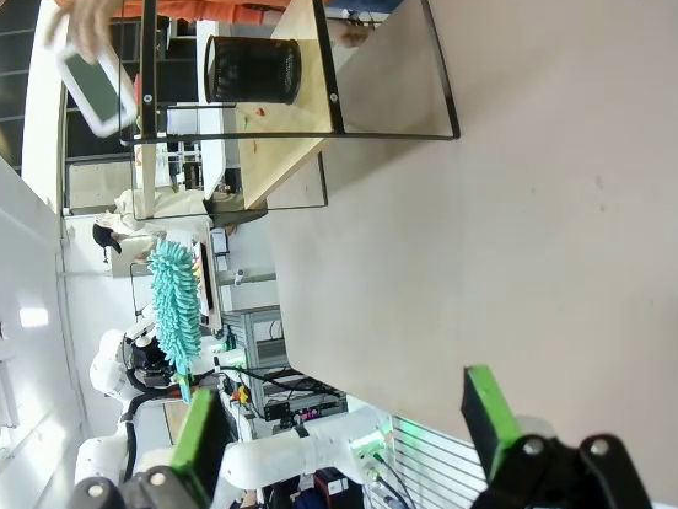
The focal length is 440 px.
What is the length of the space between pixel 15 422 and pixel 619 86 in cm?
406.2

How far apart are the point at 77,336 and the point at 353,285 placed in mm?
5782

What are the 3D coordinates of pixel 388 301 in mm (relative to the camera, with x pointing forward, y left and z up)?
(676, -77, -73)

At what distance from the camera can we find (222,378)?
255.1 cm

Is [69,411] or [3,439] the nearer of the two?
[3,439]

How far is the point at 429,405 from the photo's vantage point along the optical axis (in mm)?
598

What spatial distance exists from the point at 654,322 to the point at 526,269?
5.92 inches

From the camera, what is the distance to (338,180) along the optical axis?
0.79 meters

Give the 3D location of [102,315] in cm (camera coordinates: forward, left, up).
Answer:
(538.6, 321.0, -83.4)

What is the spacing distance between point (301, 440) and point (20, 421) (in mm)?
3463

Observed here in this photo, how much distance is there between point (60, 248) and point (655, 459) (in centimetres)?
627.9

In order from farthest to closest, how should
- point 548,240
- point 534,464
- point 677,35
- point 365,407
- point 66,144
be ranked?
point 66,144 > point 365,407 > point 548,240 > point 677,35 > point 534,464

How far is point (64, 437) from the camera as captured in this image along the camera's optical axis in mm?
4177

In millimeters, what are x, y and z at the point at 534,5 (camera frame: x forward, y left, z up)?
(350, -190, 239)

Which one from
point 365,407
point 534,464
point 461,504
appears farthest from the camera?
point 365,407

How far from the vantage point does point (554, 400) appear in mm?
391

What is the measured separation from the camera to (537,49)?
0.36 m

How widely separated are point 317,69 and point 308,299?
63.8cm

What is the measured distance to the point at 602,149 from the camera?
12.58 inches

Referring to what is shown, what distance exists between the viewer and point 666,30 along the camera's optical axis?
0.24m

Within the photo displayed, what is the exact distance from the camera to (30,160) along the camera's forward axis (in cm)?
451.7

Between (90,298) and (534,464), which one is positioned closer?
(534,464)

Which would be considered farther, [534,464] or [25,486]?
[25,486]
